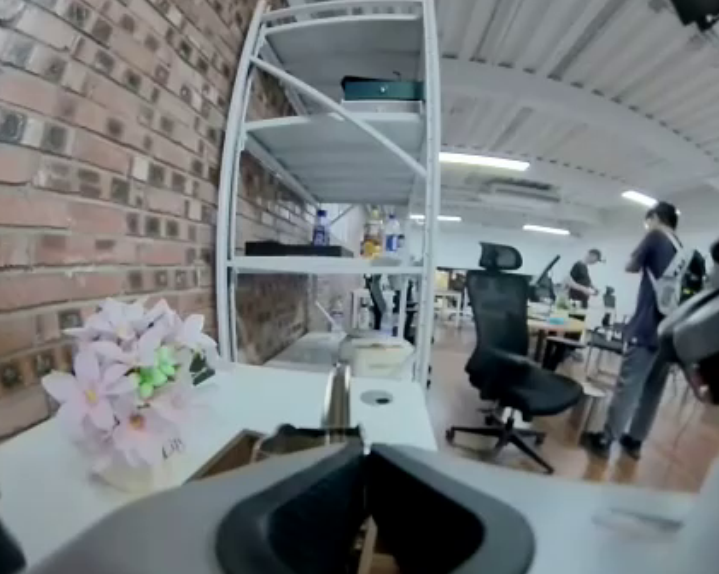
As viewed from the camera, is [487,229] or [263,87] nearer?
[263,87]

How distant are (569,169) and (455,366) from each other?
342.1 cm

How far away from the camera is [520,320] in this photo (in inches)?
54.36

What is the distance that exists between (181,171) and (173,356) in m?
0.542

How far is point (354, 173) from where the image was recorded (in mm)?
1061

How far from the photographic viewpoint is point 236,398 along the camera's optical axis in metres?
0.398

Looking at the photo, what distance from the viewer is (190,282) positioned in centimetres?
59.5

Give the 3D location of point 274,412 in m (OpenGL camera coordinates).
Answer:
(-0.139, -0.202, -0.372)

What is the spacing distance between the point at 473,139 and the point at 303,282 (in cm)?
309.9

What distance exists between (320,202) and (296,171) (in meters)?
0.484

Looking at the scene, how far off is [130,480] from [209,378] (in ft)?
1.006

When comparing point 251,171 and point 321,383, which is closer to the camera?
point 321,383

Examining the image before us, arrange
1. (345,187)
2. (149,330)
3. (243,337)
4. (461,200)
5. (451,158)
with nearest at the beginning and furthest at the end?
(149,330), (243,337), (345,187), (451,158), (461,200)

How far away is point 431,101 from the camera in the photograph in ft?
1.987

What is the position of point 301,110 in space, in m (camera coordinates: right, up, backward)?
(-0.277, 0.884, -1.154)

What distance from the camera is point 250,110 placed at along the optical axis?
79.3cm

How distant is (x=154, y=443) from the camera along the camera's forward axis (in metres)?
0.162

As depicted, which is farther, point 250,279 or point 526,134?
point 526,134

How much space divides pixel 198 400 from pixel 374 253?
785 mm

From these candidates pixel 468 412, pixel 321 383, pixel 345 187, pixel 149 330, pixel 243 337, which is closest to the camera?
pixel 149 330

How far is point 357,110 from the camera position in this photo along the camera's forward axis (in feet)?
2.256

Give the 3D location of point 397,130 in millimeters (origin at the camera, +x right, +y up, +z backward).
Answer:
(107, 446, -687)

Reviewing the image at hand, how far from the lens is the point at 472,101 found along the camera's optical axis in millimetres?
2319
